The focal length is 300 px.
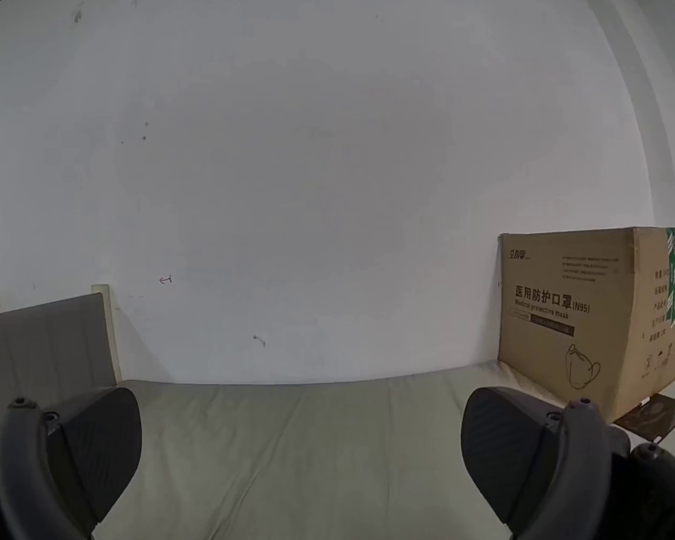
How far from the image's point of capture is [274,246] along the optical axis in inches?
39.43

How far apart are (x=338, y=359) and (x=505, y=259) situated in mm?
742

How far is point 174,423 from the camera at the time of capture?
70.0 centimetres

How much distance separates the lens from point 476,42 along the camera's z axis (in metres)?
1.026

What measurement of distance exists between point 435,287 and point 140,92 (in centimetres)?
138.0

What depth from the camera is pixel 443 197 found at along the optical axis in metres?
1.058

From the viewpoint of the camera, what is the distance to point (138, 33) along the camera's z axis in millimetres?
861

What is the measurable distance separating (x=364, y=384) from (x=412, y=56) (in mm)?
1267

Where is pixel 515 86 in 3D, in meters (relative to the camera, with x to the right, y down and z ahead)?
(0.827, -0.797, 1.057)

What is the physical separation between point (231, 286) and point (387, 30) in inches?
47.09

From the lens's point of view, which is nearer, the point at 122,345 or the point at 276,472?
the point at 276,472

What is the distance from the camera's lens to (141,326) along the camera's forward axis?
96.3 cm

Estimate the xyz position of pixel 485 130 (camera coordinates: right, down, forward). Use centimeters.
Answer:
(61.1, -54.4, 105.8)

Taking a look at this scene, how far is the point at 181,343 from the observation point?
985mm

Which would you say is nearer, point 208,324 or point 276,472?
point 276,472

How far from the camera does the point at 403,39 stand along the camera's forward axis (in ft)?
3.272

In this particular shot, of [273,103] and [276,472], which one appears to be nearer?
[276,472]

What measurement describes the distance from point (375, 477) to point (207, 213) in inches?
36.55

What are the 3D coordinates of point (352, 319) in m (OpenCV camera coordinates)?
(0.055, 0.173, 1.047)

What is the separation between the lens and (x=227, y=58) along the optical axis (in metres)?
0.928

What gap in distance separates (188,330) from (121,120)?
34.51 inches
